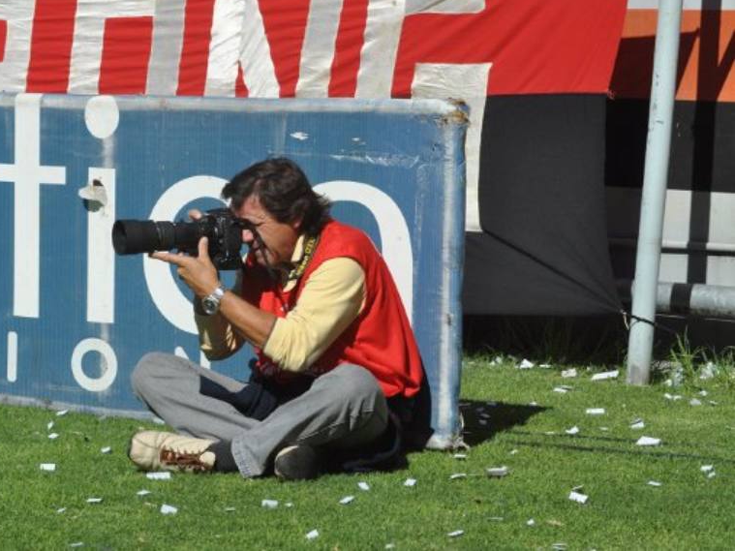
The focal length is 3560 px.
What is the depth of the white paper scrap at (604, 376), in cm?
1640.6
